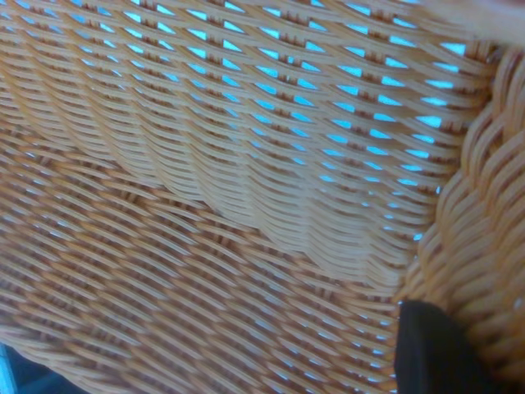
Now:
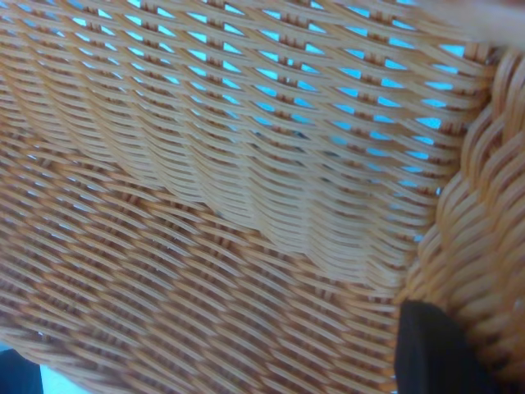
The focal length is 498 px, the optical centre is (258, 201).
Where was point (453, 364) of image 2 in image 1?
on the gripper
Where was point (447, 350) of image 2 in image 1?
on the gripper
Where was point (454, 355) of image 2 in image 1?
on the gripper
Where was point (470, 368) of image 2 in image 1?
on the gripper
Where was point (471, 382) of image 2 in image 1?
on the gripper
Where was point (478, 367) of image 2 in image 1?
on the gripper
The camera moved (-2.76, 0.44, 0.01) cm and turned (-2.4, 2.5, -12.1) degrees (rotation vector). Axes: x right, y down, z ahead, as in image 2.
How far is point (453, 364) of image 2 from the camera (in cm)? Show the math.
In image 1: it moves with the camera, so can't triangulate
Depth by eye ≈ 9.0 cm
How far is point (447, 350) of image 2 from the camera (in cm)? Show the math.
In image 1: it moves with the camera, so can't triangulate
Depth by eye ≈ 9.4 cm
